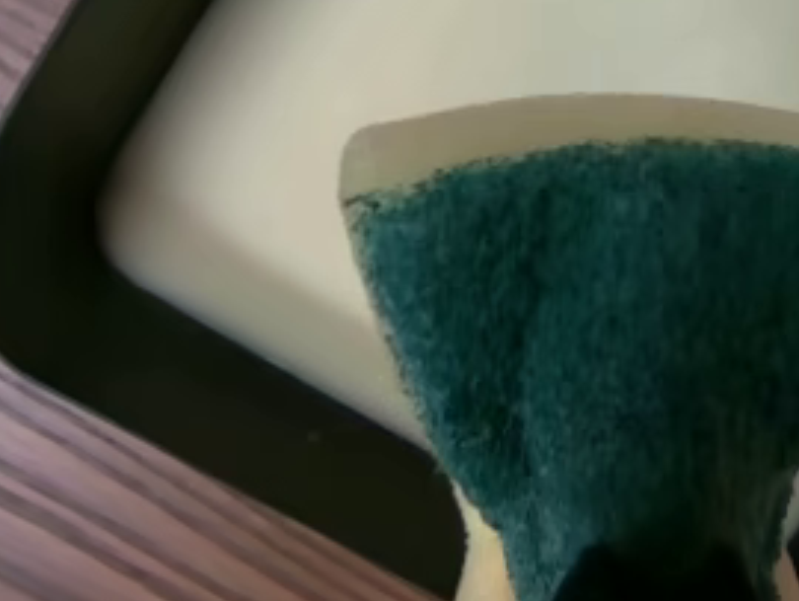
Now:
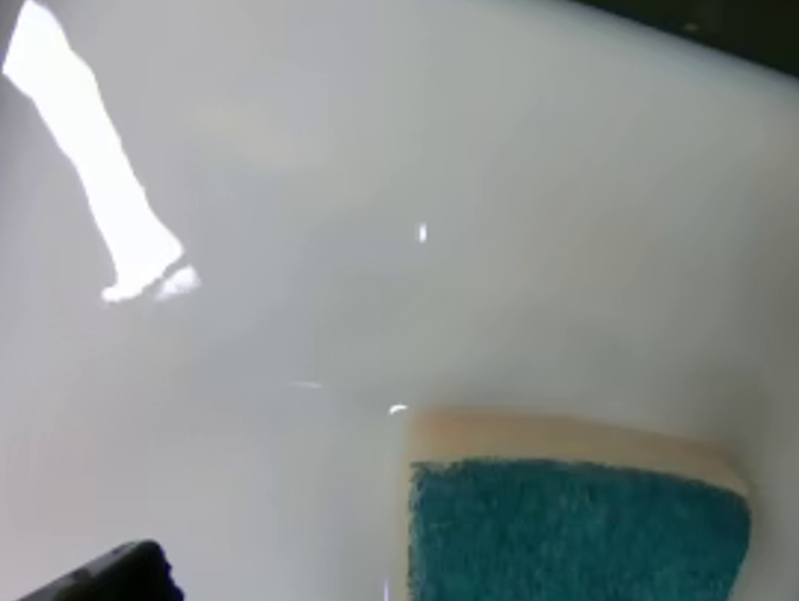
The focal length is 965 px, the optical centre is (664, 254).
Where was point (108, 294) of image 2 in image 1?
out of view
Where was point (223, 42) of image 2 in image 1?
out of view
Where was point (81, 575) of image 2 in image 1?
on the gripper
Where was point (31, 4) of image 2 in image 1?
out of view
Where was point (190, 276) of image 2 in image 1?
out of view
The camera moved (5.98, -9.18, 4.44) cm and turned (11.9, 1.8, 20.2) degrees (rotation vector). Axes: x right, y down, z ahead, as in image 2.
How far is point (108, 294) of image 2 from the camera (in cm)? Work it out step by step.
In image 1: out of view, so can't triangulate
Depth ~ 15.8 cm
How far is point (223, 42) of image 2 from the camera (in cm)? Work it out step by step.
In image 1: out of view, so can't triangulate
Depth ~ 16.2 cm
